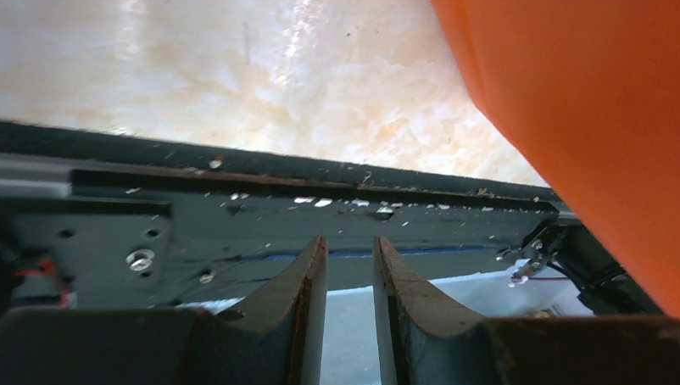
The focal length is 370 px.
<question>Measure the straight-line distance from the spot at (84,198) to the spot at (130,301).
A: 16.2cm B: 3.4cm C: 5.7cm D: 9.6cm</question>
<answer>D</answer>
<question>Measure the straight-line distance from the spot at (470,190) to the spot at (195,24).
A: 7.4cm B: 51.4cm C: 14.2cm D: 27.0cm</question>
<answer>D</answer>
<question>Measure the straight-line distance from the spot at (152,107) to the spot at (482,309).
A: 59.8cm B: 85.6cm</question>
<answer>A</answer>
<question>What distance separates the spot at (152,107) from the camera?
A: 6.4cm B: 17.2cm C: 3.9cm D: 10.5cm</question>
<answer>B</answer>
